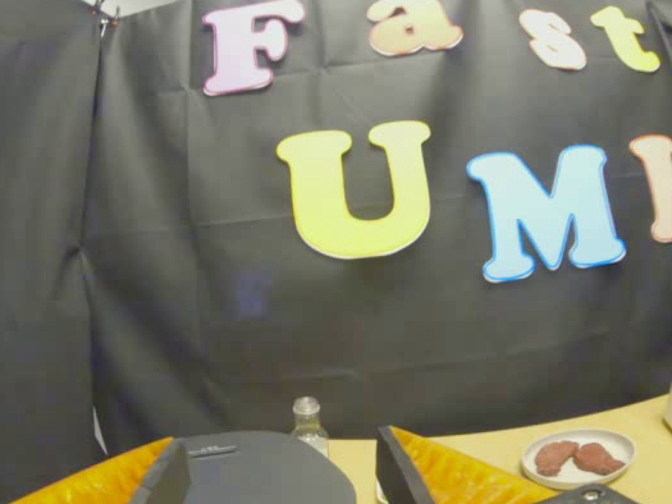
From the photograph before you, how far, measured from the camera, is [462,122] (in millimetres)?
891

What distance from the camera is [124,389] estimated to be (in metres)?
0.887

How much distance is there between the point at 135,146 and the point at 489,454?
115.9cm

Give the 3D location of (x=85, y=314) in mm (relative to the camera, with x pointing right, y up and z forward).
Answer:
(-652, -196, 920)

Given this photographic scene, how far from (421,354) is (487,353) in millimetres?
148

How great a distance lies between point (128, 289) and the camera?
2.986 ft

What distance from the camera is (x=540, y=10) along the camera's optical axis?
904 mm

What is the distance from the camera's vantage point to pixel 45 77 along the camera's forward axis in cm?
83.0

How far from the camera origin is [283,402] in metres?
0.867

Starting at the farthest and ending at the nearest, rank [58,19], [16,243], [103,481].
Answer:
[58,19], [16,243], [103,481]

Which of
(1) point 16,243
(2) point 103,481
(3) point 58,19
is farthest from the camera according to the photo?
(3) point 58,19

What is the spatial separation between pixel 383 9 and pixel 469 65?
0.309 metres

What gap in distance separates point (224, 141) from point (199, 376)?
2.135 feet

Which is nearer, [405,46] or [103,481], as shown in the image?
[103,481]

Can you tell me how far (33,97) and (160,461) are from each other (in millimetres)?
1139

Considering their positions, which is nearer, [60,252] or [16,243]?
[16,243]

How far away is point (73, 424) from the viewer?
79.1cm

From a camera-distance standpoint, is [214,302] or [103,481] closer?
[103,481]

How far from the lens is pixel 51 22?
0.826 metres

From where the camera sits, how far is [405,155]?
0.877 metres

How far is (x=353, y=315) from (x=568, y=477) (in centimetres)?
58.0

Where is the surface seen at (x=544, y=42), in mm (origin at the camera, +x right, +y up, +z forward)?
(603, 636, 889)

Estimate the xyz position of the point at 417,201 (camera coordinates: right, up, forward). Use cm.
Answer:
(17.8, 12.1, 86.3)
